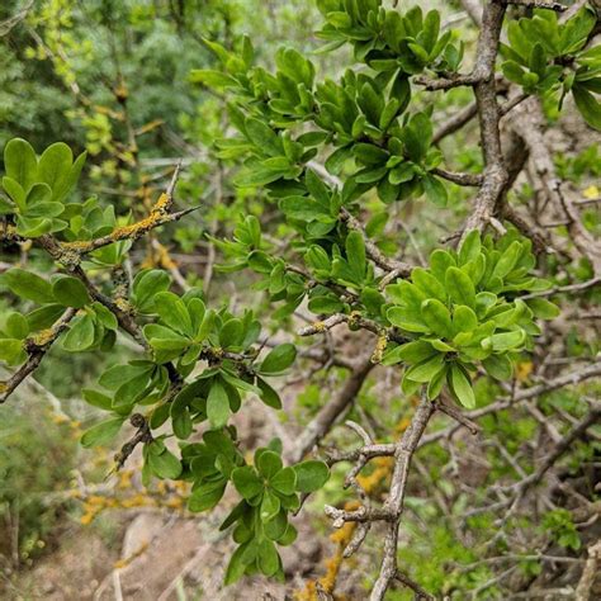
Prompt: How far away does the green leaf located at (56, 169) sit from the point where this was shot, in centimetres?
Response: That's 32.9 cm.

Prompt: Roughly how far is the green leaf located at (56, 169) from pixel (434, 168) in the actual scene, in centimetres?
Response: It's about 18.2 cm.

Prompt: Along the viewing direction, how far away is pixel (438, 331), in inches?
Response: It's roughly 12.7 in from the lens.

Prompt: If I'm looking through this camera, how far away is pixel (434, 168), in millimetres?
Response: Pixel (434, 168) sits about 406 mm away.

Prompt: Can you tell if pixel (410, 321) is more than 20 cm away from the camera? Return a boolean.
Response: true

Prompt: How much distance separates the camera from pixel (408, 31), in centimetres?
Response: Looks like 40.2 cm.

